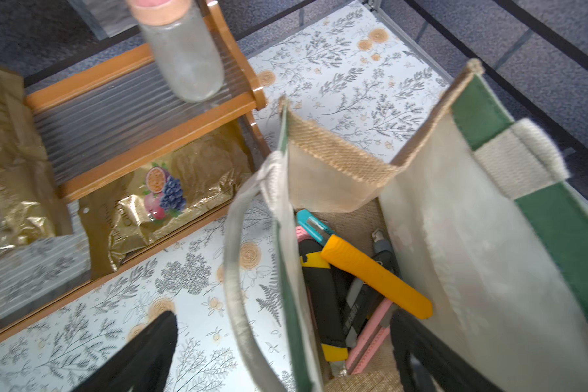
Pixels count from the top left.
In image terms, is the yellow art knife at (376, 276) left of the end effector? nope
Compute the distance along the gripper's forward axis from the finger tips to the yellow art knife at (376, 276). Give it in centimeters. about 14.3 centimeters
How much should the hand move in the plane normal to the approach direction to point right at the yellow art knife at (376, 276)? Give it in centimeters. right 12.0 centimeters, down 12.4 centimeters
